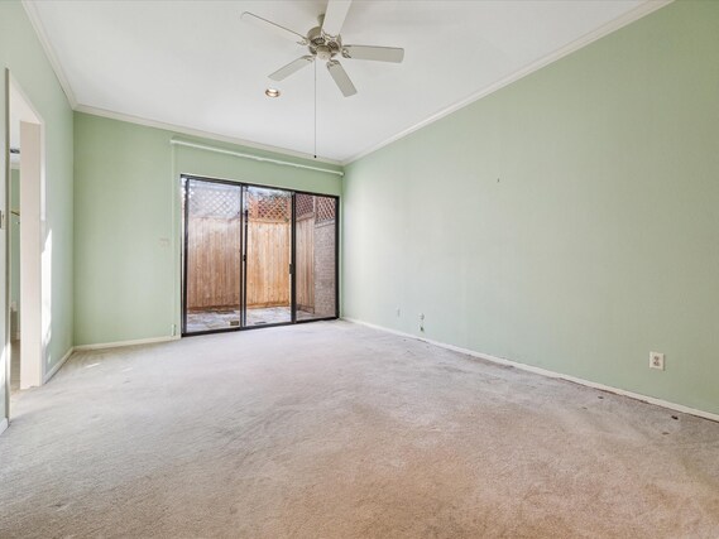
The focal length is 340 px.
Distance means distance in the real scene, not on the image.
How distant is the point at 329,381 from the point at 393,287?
88.7 inches

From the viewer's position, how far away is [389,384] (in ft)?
9.20

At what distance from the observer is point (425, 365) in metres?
3.33

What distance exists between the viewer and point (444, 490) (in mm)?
1482

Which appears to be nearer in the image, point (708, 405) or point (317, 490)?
point (317, 490)

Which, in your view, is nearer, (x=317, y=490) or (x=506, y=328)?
(x=317, y=490)

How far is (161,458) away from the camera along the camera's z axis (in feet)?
5.62

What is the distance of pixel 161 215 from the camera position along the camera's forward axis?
433 cm

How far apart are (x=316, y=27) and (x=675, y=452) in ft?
11.3

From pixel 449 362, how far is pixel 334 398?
143cm

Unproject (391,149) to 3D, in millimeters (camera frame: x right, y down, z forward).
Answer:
(456, -1748, 4913)

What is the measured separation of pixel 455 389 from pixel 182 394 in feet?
6.98

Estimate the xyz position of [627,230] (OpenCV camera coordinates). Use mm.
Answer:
(1997, -293, 2544)

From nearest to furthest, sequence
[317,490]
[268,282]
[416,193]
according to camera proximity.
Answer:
[317,490], [416,193], [268,282]

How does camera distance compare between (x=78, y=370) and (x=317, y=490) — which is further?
(x=78, y=370)

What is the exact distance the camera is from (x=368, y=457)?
173 centimetres

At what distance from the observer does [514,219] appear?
3291 millimetres

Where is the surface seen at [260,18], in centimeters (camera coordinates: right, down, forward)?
(-66, -167, 223)

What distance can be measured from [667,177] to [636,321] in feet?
3.38

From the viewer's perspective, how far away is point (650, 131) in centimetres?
243

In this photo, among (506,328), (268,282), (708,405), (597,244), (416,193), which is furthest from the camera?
(268,282)

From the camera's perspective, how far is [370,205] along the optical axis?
531 centimetres

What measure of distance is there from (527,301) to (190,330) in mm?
4270
